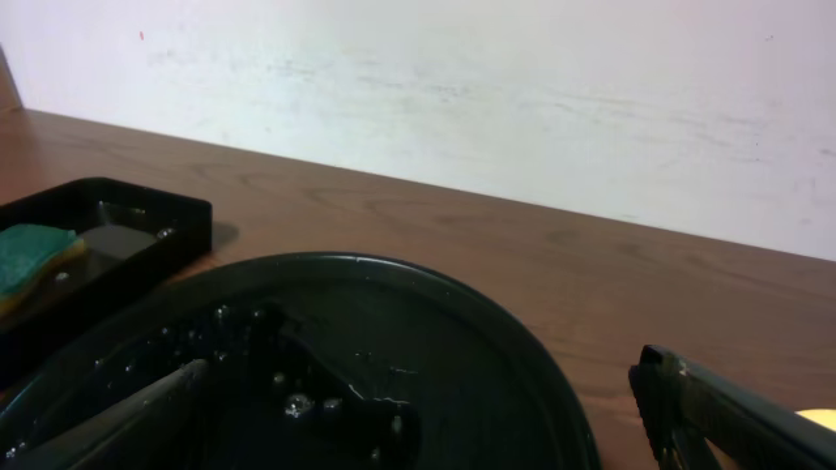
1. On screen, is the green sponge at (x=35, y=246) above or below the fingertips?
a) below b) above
b
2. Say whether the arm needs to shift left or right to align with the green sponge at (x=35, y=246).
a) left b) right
a
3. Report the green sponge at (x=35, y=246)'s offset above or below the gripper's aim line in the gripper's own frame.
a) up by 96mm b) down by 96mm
b
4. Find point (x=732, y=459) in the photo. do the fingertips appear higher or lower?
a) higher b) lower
a
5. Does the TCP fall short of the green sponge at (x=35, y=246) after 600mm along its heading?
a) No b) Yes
a
